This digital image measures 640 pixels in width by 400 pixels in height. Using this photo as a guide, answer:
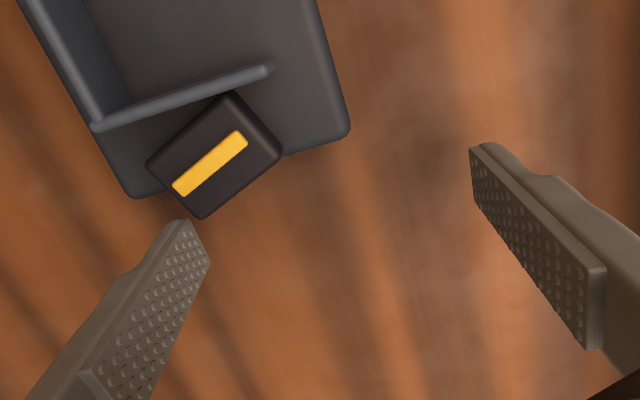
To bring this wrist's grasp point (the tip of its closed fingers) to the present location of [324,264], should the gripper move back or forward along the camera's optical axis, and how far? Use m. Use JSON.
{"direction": "forward", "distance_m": 0.032}

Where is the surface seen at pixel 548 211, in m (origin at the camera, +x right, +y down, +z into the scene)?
(0.053, 0.003, 0.091)

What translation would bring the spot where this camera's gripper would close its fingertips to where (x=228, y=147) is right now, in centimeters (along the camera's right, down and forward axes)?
(-3.2, -2.0, -2.4)

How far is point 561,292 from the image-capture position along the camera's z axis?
86 mm

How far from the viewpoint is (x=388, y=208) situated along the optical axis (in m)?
0.166

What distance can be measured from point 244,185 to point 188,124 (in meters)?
0.026

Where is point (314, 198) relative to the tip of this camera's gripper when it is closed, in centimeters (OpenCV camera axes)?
(-0.6, -0.4, 1.8)

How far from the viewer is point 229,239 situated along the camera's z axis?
0.174 m

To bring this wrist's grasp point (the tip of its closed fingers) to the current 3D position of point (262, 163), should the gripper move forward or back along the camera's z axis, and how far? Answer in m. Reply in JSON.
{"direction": "back", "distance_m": 0.019}

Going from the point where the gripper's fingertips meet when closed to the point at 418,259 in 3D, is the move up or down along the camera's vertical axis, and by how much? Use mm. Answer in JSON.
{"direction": "down", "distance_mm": 23}

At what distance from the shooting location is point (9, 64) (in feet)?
0.475

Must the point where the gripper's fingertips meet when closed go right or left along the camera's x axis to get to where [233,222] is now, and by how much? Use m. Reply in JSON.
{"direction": "left", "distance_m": 0.041}

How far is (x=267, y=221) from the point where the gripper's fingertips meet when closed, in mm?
36

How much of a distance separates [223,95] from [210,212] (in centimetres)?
4.1

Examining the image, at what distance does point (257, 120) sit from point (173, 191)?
38mm

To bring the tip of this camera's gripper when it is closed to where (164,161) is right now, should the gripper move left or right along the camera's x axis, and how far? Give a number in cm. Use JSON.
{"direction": "left", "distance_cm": 5.4}

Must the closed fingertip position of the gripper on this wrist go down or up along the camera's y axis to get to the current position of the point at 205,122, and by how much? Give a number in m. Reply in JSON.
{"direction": "up", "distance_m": 0.028}

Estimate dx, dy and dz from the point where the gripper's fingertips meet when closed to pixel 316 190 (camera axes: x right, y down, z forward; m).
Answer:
(-0.005, -0.008, 0.017)

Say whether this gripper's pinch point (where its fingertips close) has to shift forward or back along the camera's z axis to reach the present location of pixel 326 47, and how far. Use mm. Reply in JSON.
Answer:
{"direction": "back", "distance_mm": 21}

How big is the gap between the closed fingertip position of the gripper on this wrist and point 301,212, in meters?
0.024
